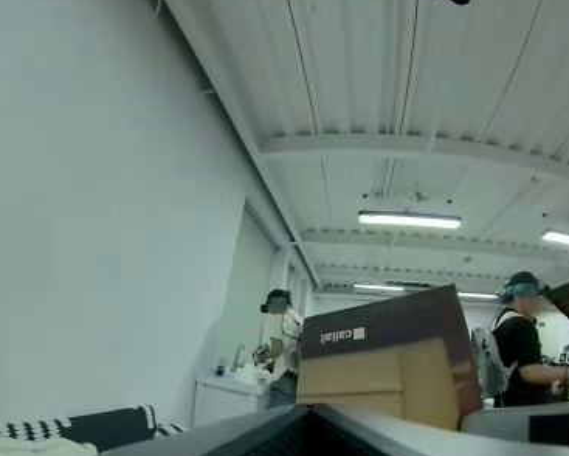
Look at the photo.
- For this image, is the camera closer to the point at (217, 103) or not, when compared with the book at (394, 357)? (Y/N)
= N.
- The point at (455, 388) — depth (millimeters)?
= 124
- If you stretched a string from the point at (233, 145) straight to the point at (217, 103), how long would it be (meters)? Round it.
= 0.39
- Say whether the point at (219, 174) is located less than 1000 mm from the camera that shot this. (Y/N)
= N.
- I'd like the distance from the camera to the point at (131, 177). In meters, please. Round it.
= 1.10
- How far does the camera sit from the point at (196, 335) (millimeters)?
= 1475
